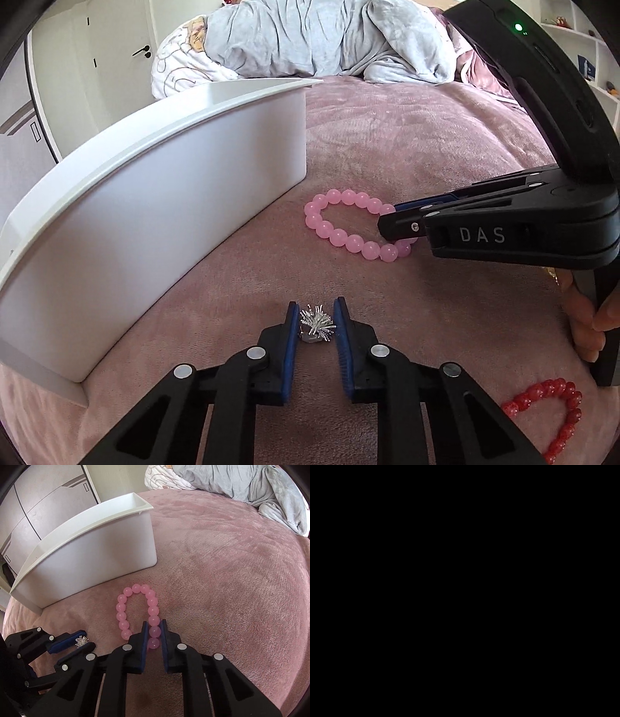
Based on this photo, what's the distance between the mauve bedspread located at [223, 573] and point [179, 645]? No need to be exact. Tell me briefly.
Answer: Somewhere around 0.11 metres.
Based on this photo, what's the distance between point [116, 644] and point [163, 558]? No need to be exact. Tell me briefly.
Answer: Somewhere around 0.14 metres.
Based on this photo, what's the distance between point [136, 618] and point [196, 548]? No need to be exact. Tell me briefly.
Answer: Somewhere around 0.14 metres.
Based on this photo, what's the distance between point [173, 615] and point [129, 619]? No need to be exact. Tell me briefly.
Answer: Somewhere around 0.05 metres.
